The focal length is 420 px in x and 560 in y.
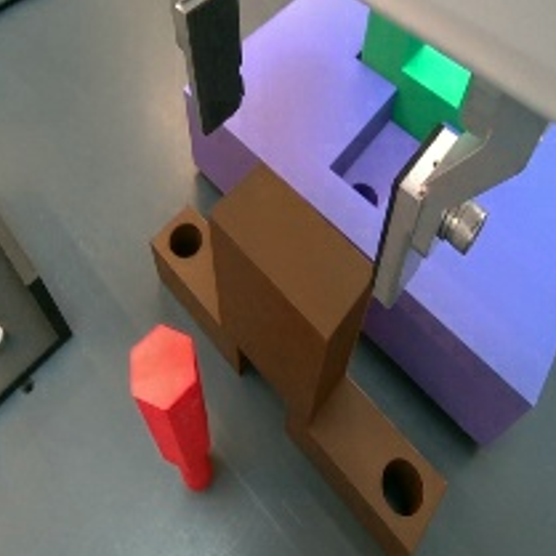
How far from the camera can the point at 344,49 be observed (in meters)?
0.283

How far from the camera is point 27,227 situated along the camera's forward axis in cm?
27.5

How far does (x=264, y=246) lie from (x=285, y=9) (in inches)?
7.89

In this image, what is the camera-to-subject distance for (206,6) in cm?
14.1

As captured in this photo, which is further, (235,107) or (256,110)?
(256,110)

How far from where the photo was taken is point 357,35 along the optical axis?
0.952 feet

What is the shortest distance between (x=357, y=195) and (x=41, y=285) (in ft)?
0.555

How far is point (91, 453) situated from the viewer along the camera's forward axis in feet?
0.714

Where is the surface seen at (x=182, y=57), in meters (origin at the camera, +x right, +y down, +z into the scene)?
(-0.083, -0.144, 0.357)

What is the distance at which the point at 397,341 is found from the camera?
22.9 cm

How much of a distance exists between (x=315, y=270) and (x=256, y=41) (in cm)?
17.9

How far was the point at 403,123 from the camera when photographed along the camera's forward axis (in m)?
0.280

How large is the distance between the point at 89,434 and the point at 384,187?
202 millimetres

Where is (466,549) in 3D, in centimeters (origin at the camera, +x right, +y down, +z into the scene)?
(9.4, 10.2, 20.7)

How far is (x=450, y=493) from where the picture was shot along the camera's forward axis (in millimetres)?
218

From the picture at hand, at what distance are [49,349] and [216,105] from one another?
0.496ft

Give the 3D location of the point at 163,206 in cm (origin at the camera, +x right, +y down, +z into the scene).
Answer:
(-8.0, -3.8, 28.8)

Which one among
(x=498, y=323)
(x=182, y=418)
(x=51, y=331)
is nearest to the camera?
(x=182, y=418)

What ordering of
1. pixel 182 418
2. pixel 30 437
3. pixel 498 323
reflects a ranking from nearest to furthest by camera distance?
pixel 182 418, pixel 498 323, pixel 30 437

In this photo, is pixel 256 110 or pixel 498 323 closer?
pixel 498 323

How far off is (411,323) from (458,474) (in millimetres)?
68

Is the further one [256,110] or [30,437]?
[256,110]

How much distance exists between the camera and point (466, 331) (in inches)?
7.70
